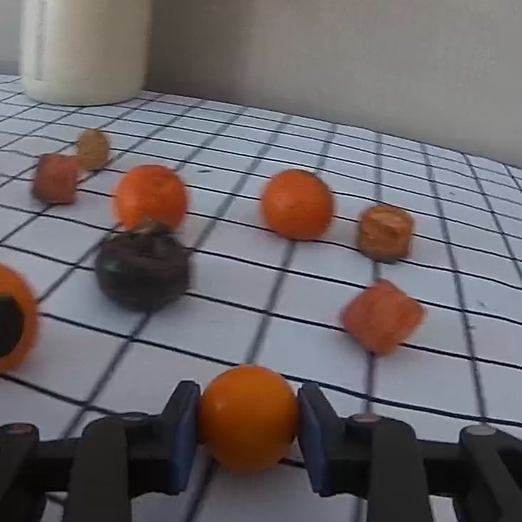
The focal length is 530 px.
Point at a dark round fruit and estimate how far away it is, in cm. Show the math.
Pixel: (141, 265)
Edges: (98, 283), (189, 255)
Span in pixels = sqrt((189 - 98)^2 + (283 - 255)^2) = 95 px
Actual span: about 4.2 cm
Depth = focal length * actual span / span in pixels = 530 * 4.2 / 95 = 23.4 cm
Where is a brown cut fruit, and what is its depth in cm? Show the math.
Pixel: (382, 314)
Edges: (358, 342), (404, 292)
Span in pixels = sqrt((404 - 358)^2 + (342 - 292)^2) = 68 px
Actual span: about 2.8 cm
Depth = focal length * actual span / span in pixels = 530 * 2.8 / 68 = 21.8 cm
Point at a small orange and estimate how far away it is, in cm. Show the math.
Pixel: (248, 410)
Edges: (248, 364), (248, 471)
Span in pixels = 471 - 364 = 107 px
Actual span: about 2.9 cm
Depth = focal length * actual span / span in pixels = 530 * 2.9 / 107 = 14.4 cm
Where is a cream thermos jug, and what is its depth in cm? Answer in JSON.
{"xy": [85, 21], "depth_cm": 45.4}
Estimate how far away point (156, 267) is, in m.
0.220
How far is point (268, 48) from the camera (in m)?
0.565
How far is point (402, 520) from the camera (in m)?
0.063
